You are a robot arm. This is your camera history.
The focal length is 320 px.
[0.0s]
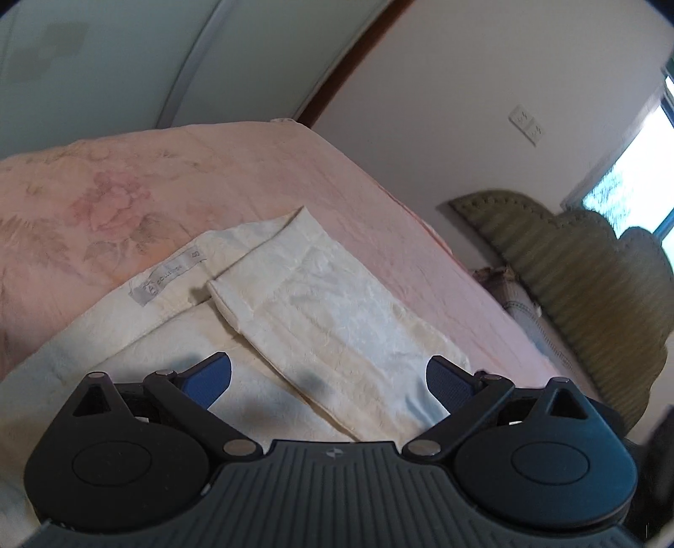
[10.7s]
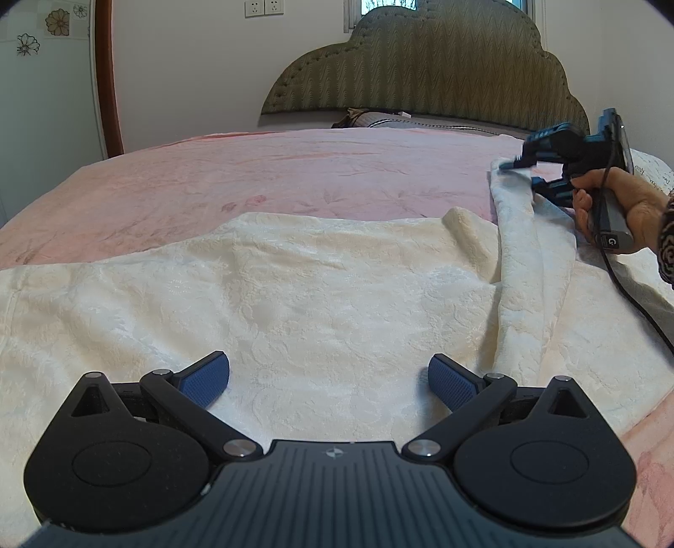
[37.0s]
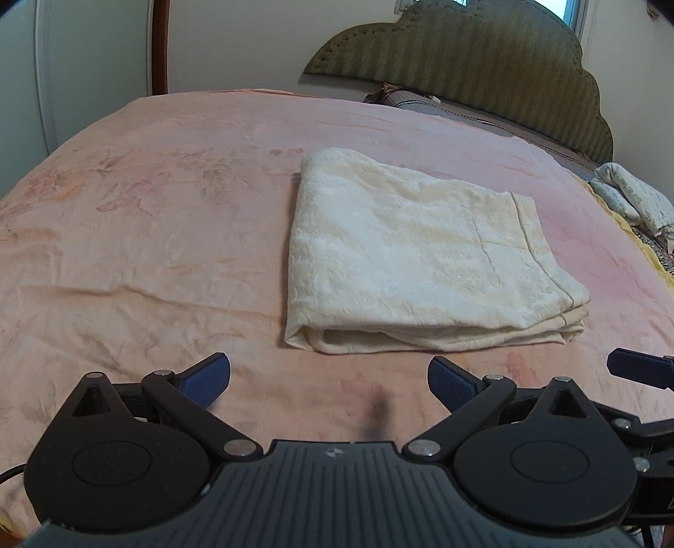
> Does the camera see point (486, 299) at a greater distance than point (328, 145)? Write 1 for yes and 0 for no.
0
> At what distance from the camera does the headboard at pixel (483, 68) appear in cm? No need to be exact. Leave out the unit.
122
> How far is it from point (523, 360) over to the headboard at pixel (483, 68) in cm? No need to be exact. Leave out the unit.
169
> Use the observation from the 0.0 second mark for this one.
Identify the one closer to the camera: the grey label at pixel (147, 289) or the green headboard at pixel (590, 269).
grey label
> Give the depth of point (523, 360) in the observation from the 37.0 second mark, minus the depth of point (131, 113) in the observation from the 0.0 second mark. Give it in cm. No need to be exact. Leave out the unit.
-33
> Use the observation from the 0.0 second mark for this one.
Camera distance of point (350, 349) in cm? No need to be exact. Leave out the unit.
26
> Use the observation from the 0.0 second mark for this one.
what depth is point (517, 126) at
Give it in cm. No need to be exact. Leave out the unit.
109
